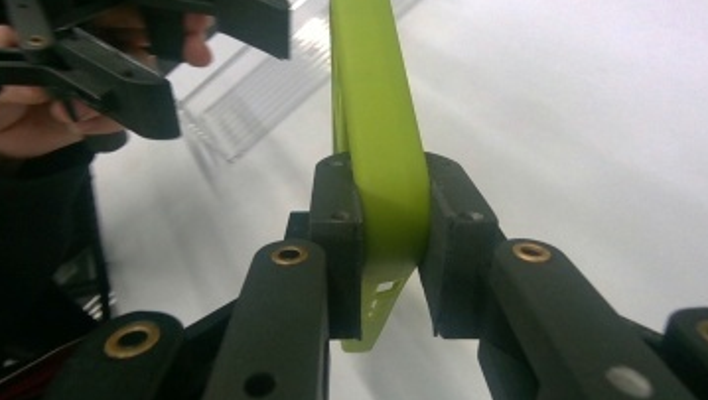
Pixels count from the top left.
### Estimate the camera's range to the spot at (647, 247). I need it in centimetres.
20.7 cm

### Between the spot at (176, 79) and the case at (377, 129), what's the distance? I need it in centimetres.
46.1 cm

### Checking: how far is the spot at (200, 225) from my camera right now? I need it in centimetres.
35.2 cm

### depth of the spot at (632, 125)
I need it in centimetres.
24.1 cm

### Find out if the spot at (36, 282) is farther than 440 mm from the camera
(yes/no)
no

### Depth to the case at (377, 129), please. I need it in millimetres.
96 mm

